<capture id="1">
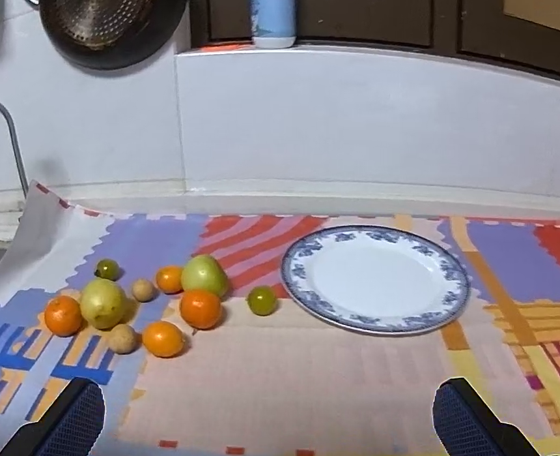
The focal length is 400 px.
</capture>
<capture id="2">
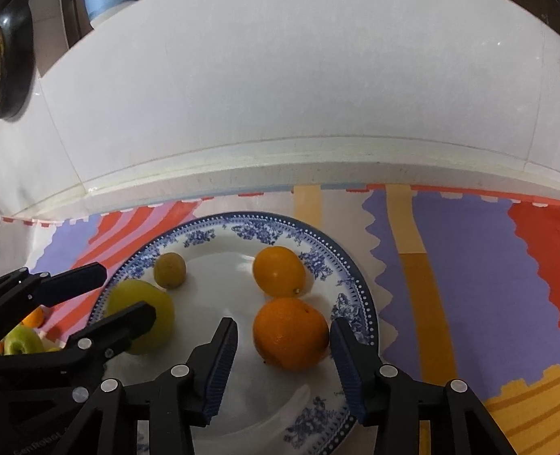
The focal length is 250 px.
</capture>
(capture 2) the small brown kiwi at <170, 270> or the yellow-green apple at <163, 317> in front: The yellow-green apple.
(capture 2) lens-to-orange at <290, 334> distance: 9.7 centimeters.
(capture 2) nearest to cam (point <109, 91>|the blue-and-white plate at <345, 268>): The blue-and-white plate at <345, 268>.
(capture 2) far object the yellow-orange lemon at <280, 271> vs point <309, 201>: Point <309, 201>.
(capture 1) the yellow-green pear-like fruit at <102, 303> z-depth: 35.4 centimeters.
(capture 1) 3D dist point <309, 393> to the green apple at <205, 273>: 15.9 centimeters.
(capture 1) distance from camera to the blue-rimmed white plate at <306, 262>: 47.2 centimeters.
